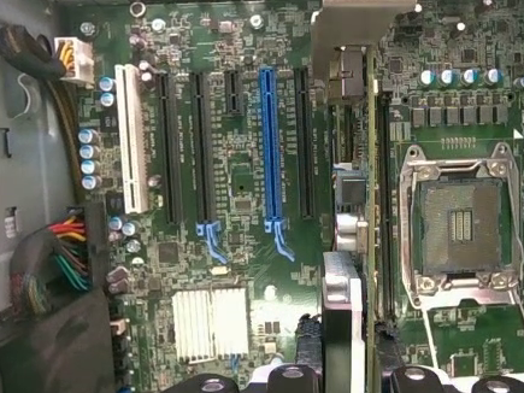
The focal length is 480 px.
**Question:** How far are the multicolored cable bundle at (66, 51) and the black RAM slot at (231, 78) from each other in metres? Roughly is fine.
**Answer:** 0.09 m.

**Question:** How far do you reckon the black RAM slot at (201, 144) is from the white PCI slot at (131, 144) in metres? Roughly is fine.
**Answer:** 0.04 m.

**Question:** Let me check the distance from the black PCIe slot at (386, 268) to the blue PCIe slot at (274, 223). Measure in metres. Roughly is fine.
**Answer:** 0.08 m.

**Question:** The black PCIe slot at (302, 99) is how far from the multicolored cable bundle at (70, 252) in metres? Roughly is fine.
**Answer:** 0.16 m.

